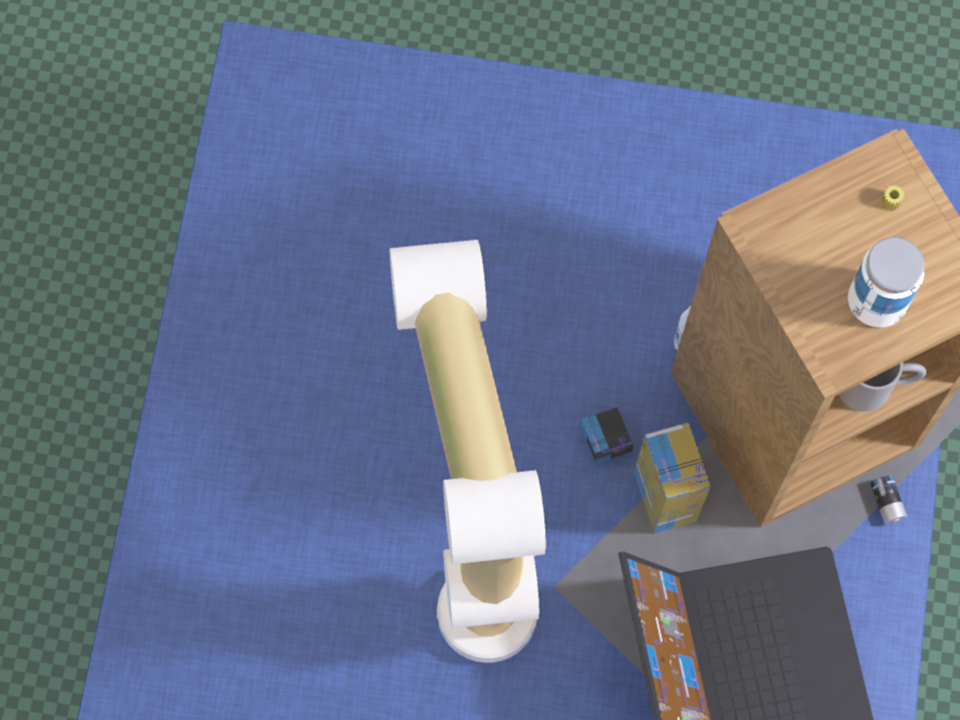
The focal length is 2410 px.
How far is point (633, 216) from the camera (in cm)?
350.7
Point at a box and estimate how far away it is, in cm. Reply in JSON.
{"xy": [671, 477], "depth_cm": 319.3}
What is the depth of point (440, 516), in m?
3.347
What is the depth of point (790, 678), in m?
3.269
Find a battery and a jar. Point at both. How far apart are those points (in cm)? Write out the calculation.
Battery: pixel (888, 500), depth ~ 333.7 cm
Jar: pixel (886, 282), depth ~ 274.6 cm
Gap in the image plane ~ 30.1 cm
Depth gap = 333.7 - 274.6 = 59.1 cm
Distance = sqrt(gap in the image plane**2 + depth gap**2) = sqrt(30.1**2 + 59.1**2) = 66.3 cm
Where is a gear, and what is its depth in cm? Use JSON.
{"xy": [895, 195], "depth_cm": 290.5}
